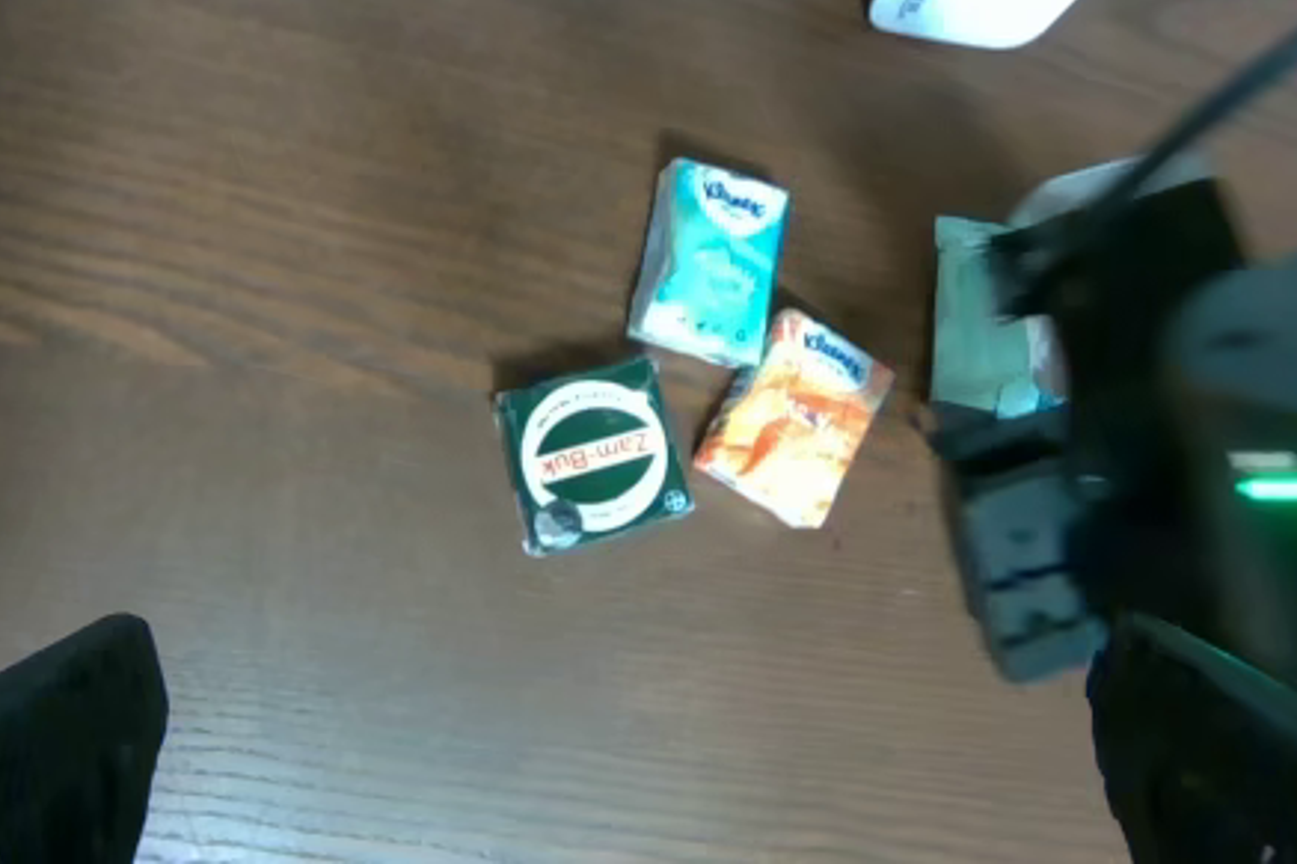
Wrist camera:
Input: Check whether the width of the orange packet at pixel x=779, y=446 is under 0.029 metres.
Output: Nope
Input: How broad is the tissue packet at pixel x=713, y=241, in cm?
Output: 5.2 centimetres
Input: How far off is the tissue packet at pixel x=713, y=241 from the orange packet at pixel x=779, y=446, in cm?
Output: 8.4 centimetres
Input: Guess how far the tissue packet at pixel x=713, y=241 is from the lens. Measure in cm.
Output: 37.9 centimetres
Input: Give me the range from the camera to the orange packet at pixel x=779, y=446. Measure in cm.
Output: 37.3 centimetres
